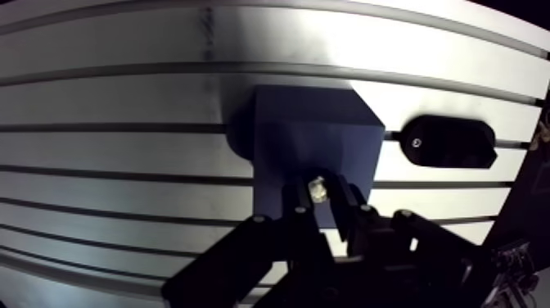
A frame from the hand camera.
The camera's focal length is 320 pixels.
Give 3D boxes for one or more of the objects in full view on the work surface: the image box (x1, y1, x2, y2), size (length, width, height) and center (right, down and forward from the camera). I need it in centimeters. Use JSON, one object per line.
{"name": "black plastic part", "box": [399, 116, 497, 169], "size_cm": [9.7, 3.8, 4.0], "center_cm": [15.3, -1.1, 23.3]}

